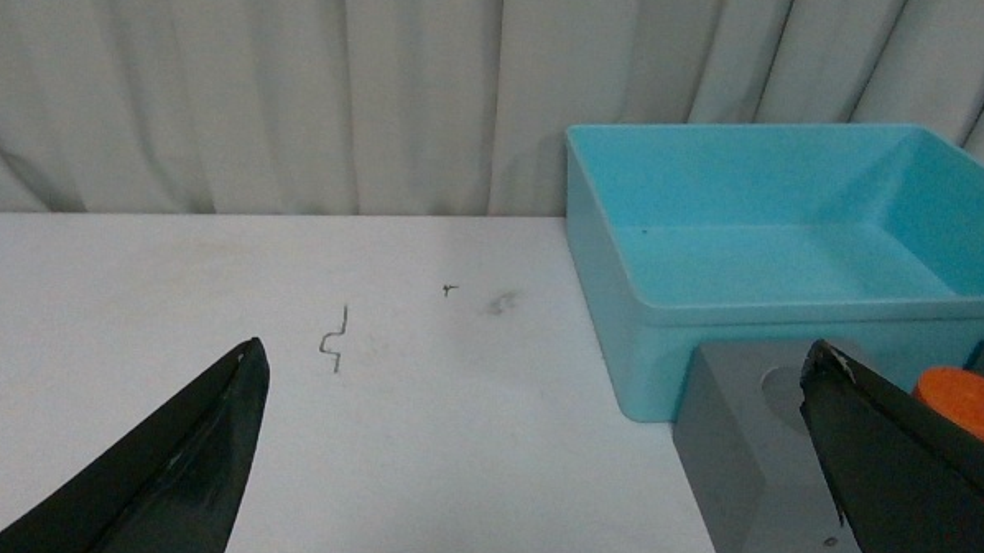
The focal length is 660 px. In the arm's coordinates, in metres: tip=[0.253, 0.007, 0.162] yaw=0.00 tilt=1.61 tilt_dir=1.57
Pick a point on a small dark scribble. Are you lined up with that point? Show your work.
Small dark scribble: pixel (339, 331)
Where the gripper would land if lowered vertically: below the picture
Gap right in the picture ≈ -0.090 m
Gap up in the picture ≈ 0.310 m
Picture right, in the arm's axes = (cos(yaw), sin(yaw)) = (cos(0.00), sin(0.00)) = (1.000, 0.000)
Picture up, in the arm's axes = (-sin(yaw), cos(yaw)) = (0.000, 1.000)
Move = gap right × picture right + gap up × picture up = -0.090 × (1.000, 0.000) + 0.310 × (0.000, 1.000) = (-0.090, 0.310) m
Target = tip + move = (0.253, 0.007) + (-0.090, 0.310) = (0.163, 0.317) m
Length of the move = √((-0.090)² + 0.310²) = 0.323 m
Lined up (within 0.02 m)? 0.323 ≥ 0.02, so no
